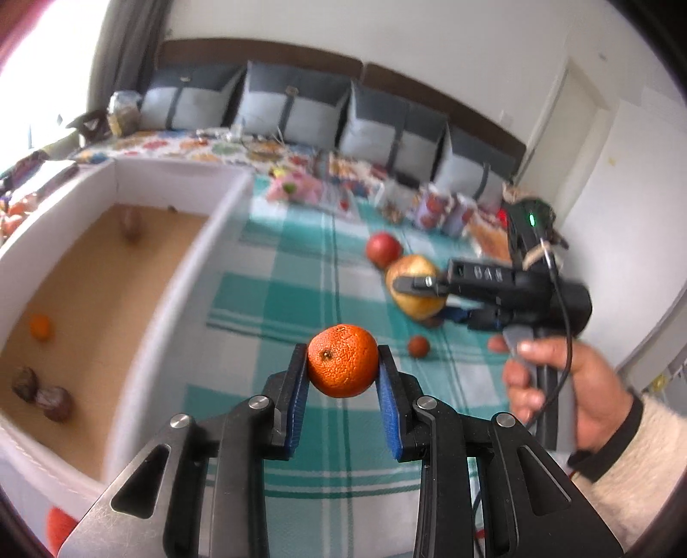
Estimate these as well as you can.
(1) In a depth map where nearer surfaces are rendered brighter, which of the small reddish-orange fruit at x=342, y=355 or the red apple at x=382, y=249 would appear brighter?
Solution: The small reddish-orange fruit
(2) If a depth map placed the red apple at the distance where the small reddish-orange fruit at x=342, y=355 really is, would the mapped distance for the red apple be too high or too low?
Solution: Too low
